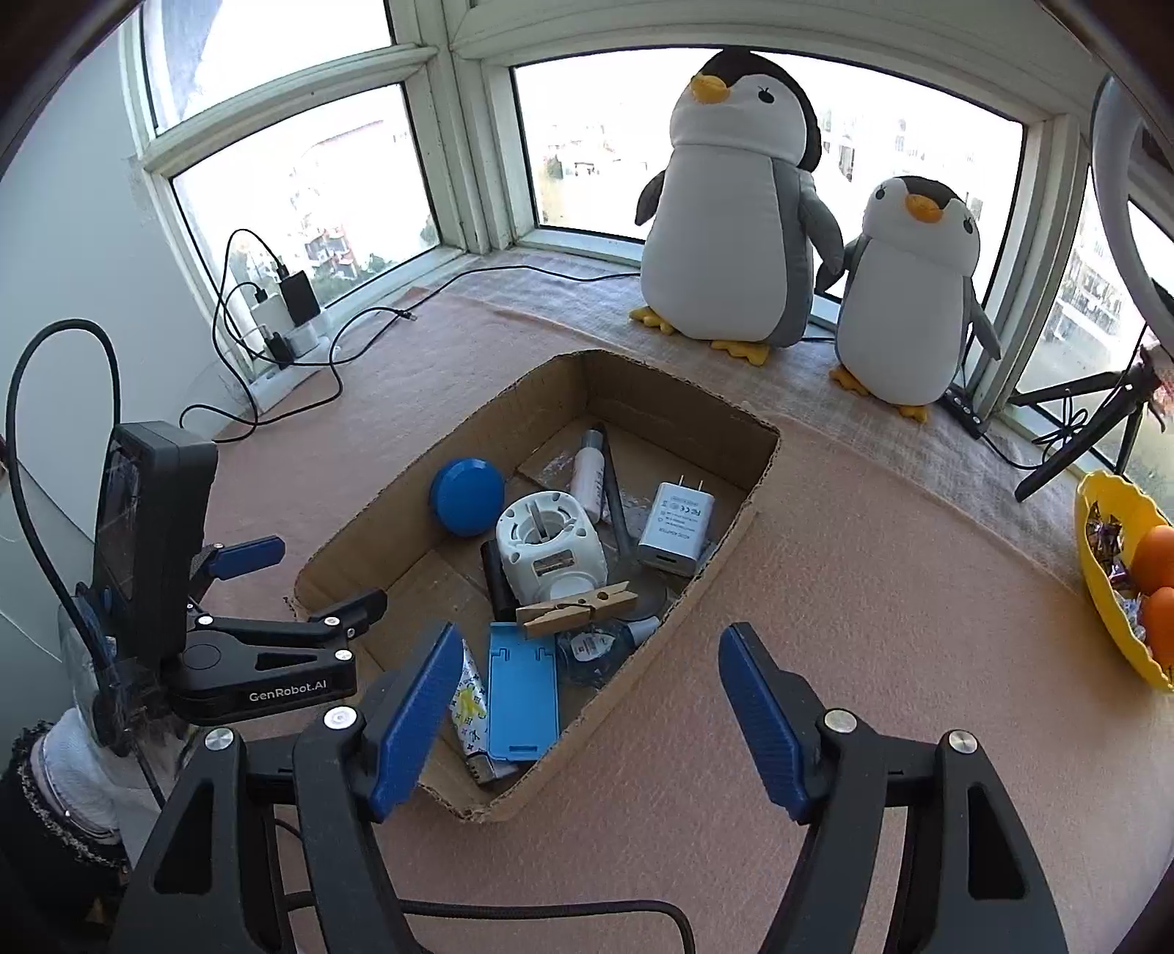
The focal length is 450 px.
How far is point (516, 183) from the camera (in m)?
0.560
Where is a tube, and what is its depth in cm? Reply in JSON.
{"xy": [588, 470], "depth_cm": 29.3}
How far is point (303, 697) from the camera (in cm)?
13.9
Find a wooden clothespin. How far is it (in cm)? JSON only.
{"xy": [579, 607], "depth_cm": 21.8}
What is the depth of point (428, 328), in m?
0.498
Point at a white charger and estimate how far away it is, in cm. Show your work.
Pixel: (676, 525)
Edge pixels: (664, 570), (688, 487)
Span in the image = sqrt((688 - 664)^2 + (570 - 487)^2) = 86 px
Physical span ≈ 5.2 cm
Depth = focal length * physical span / span in the image = 450 * 5.2 / 86 = 27.2 cm
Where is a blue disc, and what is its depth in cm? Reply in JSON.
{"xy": [467, 495], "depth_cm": 28.0}
